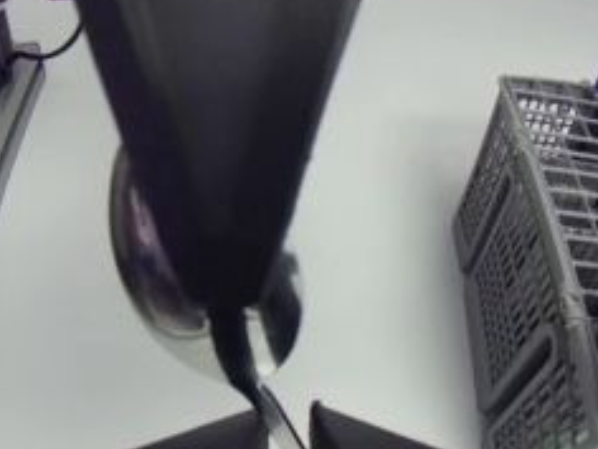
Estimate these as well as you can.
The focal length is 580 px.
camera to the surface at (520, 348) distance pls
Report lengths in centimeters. 24.5 cm
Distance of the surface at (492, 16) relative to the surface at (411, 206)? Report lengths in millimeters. 370 mm
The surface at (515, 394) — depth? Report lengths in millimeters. 253 mm
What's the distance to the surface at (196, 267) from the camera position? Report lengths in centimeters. 6.5 cm
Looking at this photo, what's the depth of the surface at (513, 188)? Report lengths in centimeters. 27.6 cm
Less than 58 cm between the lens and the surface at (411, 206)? yes
